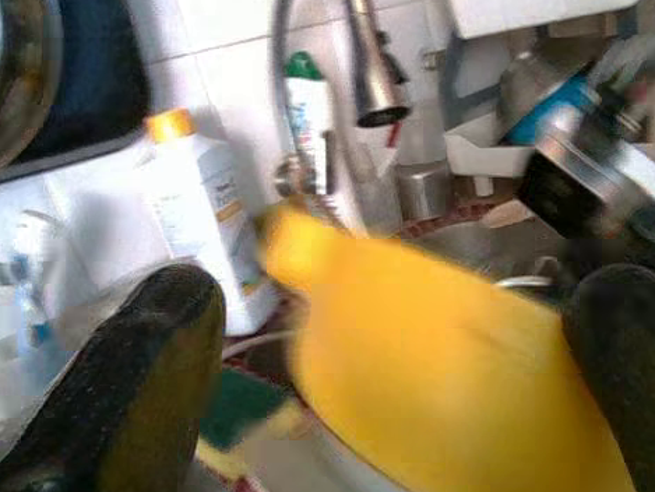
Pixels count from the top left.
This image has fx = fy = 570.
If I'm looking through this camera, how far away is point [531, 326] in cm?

10.2 centimetres

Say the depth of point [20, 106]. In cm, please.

45.2 centimetres

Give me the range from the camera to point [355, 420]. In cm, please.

11.7 centimetres

